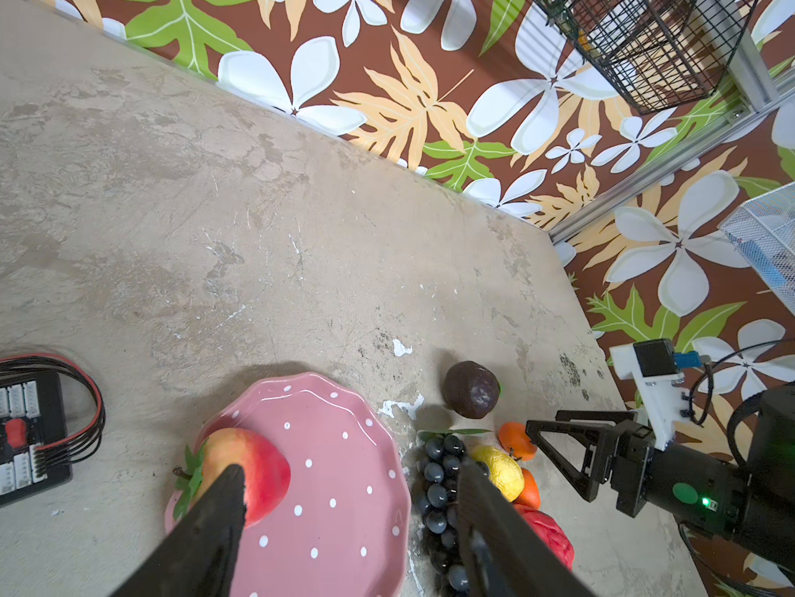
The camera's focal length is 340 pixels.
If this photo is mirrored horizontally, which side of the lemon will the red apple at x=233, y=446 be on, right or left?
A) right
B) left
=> A)
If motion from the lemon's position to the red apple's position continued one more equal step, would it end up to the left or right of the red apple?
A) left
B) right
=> A)
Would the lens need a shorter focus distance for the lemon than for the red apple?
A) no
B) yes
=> A)
